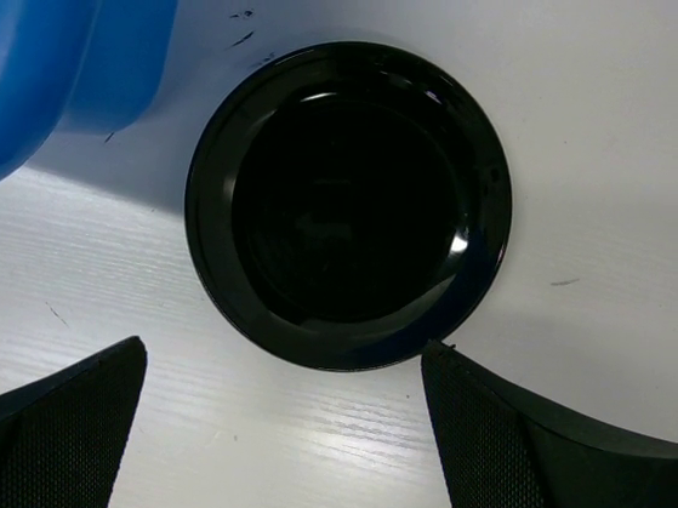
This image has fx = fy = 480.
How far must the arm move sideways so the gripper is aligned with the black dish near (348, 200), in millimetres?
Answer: right: 28 mm
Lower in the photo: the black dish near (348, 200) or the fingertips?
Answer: the fingertips
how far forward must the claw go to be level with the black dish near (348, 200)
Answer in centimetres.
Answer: roughly 10 cm
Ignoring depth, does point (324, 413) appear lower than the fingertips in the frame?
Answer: yes
